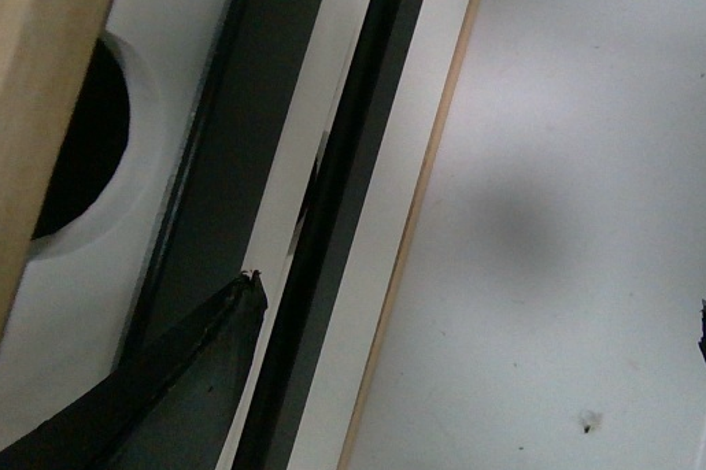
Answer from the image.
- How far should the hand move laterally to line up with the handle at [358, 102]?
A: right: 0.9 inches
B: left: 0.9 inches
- B
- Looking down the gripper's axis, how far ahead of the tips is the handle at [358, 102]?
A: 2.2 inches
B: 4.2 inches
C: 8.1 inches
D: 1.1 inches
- D
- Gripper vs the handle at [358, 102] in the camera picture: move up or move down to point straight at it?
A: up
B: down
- A
